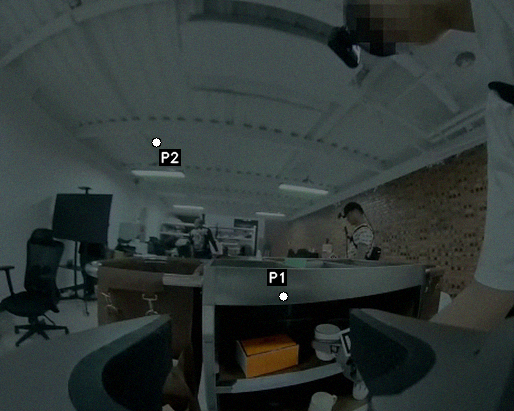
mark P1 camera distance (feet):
1.1
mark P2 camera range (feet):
10.2
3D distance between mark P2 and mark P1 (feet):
12.3
